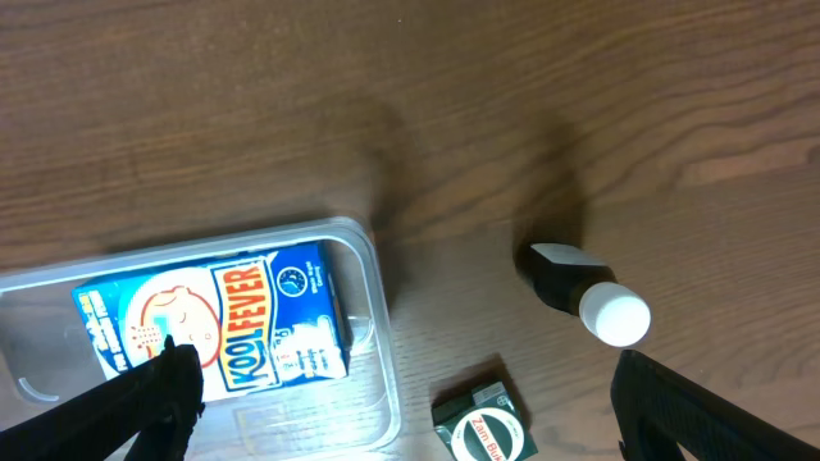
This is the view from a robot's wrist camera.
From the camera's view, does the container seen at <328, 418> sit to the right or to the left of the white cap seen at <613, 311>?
Left

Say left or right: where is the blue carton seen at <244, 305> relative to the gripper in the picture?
Left

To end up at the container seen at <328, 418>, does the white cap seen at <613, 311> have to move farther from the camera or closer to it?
Farther

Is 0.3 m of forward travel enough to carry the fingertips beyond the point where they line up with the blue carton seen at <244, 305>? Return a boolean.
True

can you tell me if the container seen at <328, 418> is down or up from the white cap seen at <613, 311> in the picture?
Down

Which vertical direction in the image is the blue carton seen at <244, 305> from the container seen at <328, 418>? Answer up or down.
Up

